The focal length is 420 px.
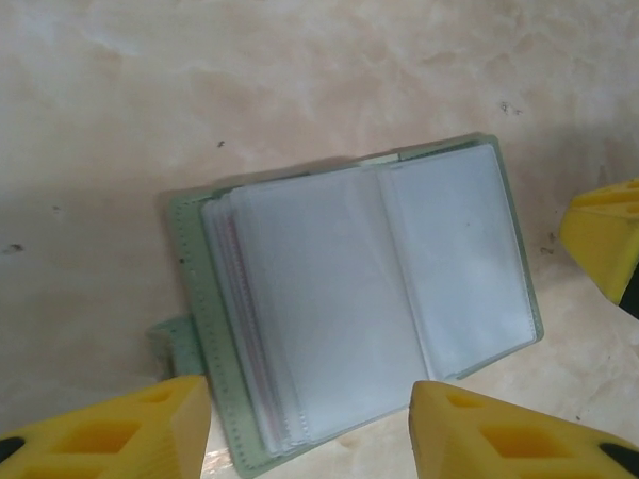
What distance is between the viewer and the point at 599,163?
0.247 metres

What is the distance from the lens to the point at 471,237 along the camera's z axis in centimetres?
19.1

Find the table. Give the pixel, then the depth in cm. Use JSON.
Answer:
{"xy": [293, 63], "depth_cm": 17.5}

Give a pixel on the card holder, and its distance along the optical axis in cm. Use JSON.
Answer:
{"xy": [367, 296], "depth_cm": 16.9}

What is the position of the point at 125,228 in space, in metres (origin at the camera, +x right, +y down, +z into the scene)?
(-0.067, -0.004, 0.142)

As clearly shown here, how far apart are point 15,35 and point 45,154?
0.041 metres

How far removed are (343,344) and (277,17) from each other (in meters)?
0.136

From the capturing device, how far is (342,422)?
15.6 cm

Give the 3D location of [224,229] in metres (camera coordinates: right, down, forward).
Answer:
(-0.034, -0.004, 0.150)

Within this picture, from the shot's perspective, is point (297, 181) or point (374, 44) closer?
point (297, 181)

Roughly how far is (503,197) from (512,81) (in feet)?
0.232

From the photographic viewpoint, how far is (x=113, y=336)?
0.137 metres

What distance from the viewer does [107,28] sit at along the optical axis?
14.7 centimetres

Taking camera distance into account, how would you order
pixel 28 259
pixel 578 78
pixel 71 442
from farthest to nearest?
pixel 578 78, pixel 28 259, pixel 71 442

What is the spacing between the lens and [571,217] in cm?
17.9

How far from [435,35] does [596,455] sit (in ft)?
0.646

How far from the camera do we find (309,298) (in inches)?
6.25

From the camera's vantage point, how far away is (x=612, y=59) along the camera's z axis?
26.3cm
